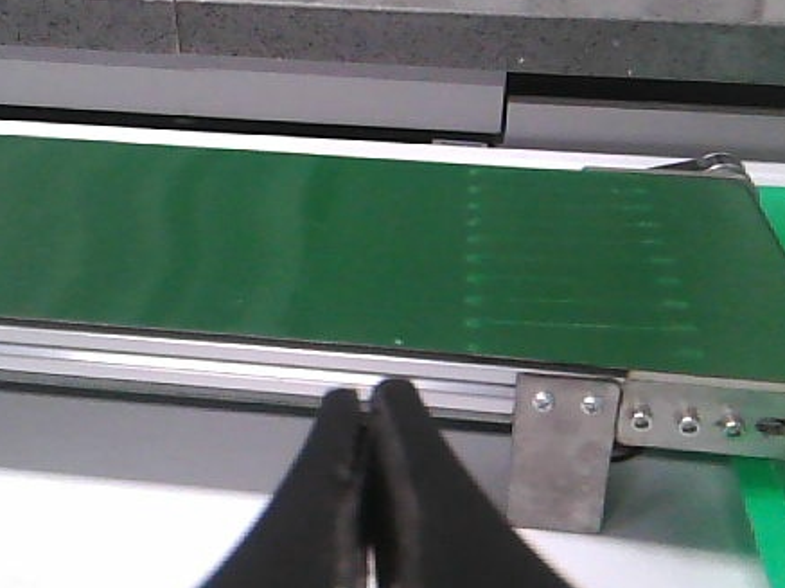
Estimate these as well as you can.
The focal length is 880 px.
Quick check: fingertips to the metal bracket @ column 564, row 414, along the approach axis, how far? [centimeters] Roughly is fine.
16 cm

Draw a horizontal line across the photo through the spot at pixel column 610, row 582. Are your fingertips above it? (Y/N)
Y

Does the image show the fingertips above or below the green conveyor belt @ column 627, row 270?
below

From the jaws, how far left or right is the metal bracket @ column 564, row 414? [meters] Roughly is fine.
0.06 m right

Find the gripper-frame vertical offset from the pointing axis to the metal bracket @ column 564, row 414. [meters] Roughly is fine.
0.10 m down

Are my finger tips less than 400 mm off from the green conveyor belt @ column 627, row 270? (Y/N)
Y

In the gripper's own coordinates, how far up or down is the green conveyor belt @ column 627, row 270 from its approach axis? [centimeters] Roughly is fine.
7 cm down

